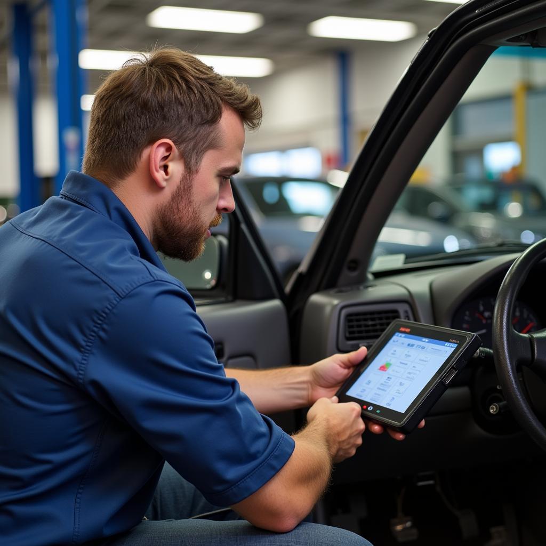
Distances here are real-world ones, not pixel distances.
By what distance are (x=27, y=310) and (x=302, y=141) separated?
1961cm

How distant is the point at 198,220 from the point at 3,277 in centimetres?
41

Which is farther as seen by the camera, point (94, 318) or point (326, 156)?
point (326, 156)

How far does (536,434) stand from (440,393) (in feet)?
0.72

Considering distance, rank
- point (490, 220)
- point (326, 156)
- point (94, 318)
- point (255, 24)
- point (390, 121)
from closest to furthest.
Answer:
point (94, 318) → point (390, 121) → point (490, 220) → point (255, 24) → point (326, 156)

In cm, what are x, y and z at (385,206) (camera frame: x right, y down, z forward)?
(36, -21, 237)

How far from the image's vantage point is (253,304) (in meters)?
2.54

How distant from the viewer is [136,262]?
134 centimetres

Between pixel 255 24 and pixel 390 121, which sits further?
pixel 255 24

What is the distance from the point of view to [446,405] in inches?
89.4

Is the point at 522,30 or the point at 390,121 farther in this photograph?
the point at 390,121

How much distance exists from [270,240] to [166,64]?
624 cm

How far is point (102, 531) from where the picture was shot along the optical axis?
1.36 metres

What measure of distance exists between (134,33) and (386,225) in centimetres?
1356

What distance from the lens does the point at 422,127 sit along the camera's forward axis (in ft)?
7.13

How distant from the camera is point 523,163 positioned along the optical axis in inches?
546

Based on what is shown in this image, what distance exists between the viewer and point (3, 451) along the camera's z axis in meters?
1.32

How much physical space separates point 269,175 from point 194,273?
5.23m

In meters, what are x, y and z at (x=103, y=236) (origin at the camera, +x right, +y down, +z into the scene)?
(-0.31, -0.07, 1.38)

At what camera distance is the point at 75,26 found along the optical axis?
7.82m

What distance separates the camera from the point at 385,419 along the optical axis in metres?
1.72

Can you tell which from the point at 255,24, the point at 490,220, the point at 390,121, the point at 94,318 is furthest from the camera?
the point at 255,24

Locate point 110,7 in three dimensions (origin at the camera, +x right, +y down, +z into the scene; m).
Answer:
(-2.82, -4.60, 12.96)
